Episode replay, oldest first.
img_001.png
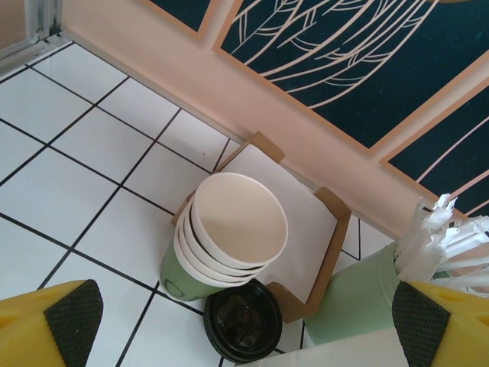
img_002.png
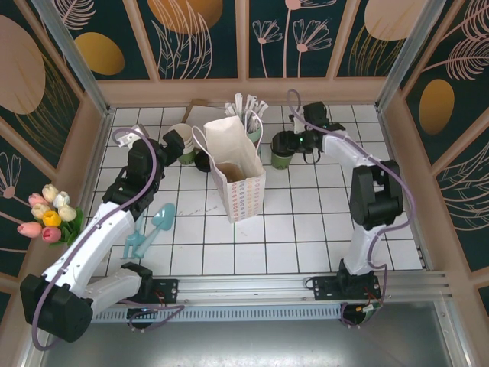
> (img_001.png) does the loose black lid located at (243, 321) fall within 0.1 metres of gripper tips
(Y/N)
N
